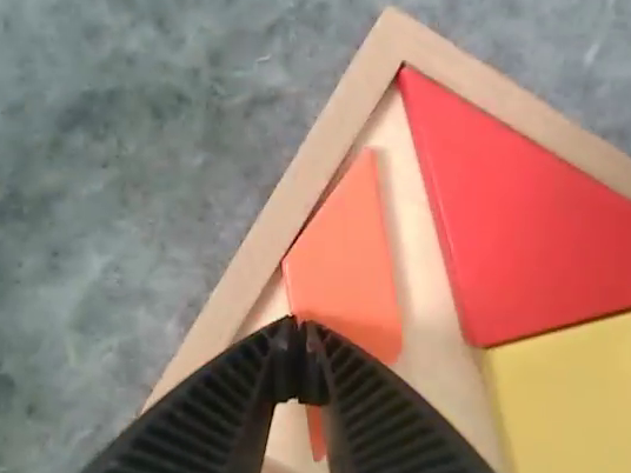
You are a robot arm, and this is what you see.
### What depth does the camera see pixel <367, 171> at? Measure in millimetres.
130 mm

### What is the direct line distance between pixel <492, 77> and pixel <605, 426>? Measure in millimetres.
89 mm

### How far back from the lens is pixel <549, 67>? Measure in millimetres.
137 mm

### Please estimate how far pixel <540, 291> lies from pixel <230, 290>. Measure in millimetres.
74 mm

### How far would I have to move to get from pixel <72, 308> to pixel <549, 67> in a straight line? Measure in millimetres.
135 mm

### How far away from the viewer does pixel <230, 290> sit? Measure in millimetres.
127 mm

